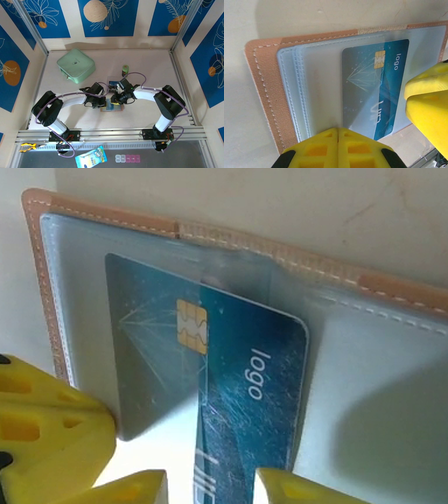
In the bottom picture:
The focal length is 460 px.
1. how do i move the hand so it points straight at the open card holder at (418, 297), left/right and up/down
You'd go 0.033 m right and 0.043 m up.
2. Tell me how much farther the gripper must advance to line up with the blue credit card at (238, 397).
Around 0.017 m to go.
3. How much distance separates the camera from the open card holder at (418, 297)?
Roughly 0.075 m from the viewpoint.
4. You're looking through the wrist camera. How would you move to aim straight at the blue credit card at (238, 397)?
The move is 0.006 m right and 0.012 m up.
